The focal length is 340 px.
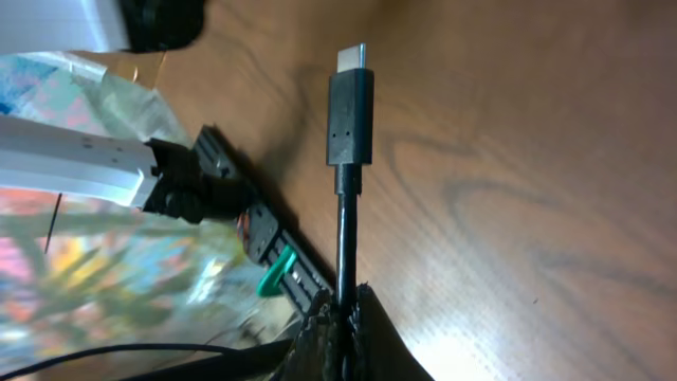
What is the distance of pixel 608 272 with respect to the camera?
250 millimetres

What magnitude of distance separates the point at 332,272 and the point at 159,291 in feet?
3.782

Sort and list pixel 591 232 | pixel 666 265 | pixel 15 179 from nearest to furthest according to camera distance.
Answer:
pixel 666 265, pixel 591 232, pixel 15 179

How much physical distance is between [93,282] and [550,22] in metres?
1.363

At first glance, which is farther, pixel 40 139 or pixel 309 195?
pixel 309 195

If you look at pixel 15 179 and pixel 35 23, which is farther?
pixel 15 179

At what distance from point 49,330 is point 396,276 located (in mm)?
1331

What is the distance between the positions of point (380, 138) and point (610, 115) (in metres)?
0.211

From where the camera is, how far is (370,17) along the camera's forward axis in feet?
1.437

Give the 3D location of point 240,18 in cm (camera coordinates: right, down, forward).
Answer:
(-17.8, -32.0, 64.2)

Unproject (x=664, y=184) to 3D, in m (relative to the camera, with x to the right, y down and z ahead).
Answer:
(0.232, -0.003, 0.239)

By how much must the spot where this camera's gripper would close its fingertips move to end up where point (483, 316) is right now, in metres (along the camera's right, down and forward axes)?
(0.130, 0.077, 0.204)

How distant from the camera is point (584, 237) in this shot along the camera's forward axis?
263mm

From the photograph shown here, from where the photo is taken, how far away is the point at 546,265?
0.905ft

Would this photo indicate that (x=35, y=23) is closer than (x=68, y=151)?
Yes

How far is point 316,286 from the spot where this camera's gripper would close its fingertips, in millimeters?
317

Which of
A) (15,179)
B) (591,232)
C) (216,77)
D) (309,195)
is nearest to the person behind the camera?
(591,232)

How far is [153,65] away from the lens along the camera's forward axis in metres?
0.839

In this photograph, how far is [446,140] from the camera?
1.141 feet

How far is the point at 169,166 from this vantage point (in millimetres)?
396

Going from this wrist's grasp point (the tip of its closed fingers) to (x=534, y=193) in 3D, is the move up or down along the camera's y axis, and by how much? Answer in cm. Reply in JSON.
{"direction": "up", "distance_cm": 3.1}

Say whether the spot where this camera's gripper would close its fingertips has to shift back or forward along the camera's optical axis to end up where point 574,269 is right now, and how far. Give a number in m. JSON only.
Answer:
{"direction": "forward", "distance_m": 0.168}

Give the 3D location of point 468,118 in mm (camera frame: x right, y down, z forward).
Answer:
(131, -70, 337)

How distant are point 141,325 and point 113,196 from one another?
1.250 metres

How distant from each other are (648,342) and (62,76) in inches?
41.17

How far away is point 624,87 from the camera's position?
0.860ft

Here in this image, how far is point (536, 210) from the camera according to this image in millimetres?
286
